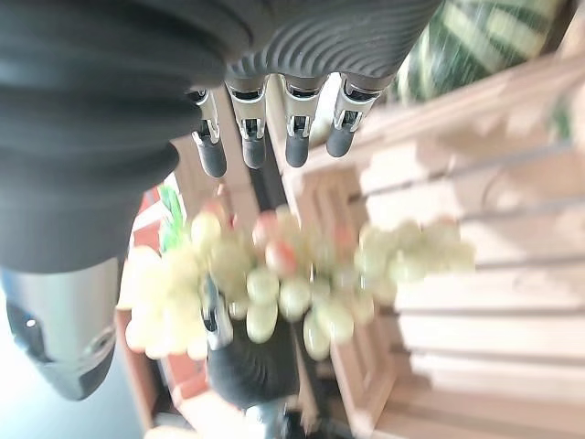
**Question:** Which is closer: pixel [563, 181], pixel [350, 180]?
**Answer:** Going with pixel [563, 181].

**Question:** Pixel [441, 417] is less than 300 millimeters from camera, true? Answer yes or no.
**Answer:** no

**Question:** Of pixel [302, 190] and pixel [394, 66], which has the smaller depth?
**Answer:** Looks like pixel [394, 66].

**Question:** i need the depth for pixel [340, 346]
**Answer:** 474 millimeters from the camera.

